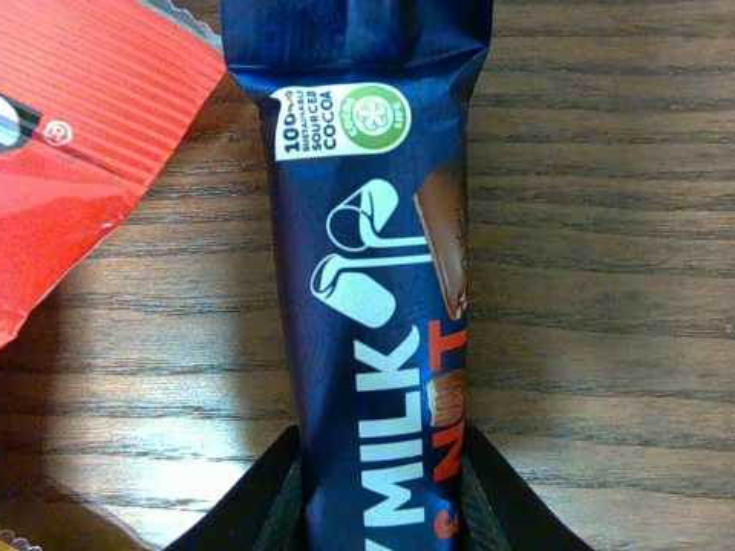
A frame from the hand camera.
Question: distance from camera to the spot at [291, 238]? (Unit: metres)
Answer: It's roughly 0.069 metres from the lens.

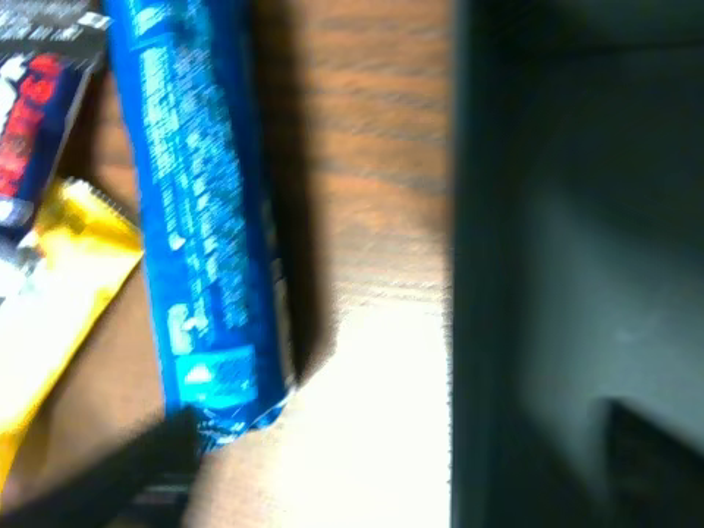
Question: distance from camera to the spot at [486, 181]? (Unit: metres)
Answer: It's roughly 0.149 metres from the lens.

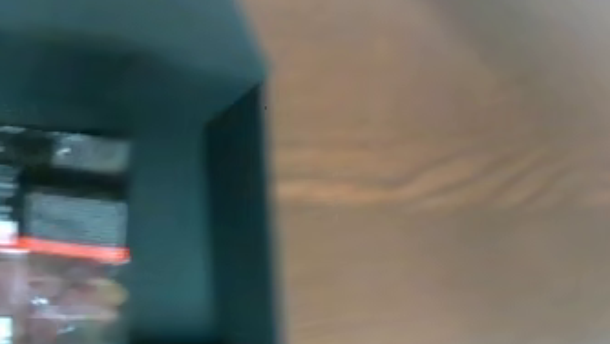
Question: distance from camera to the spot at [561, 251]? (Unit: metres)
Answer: It's roughly 0.598 metres from the lens.

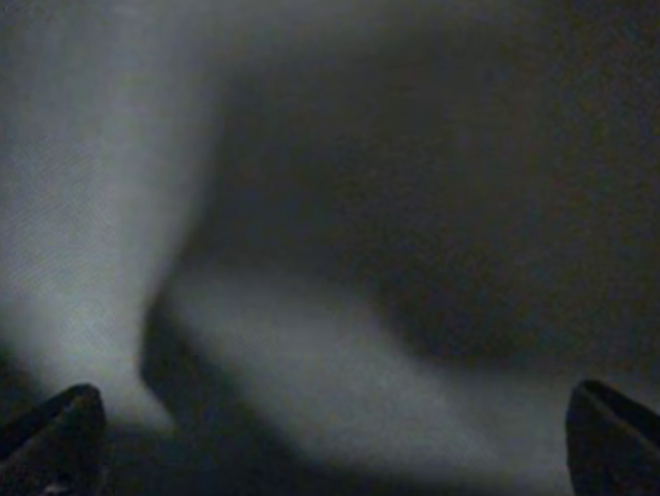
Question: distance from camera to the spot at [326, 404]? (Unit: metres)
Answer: It's roughly 0.111 metres from the lens.

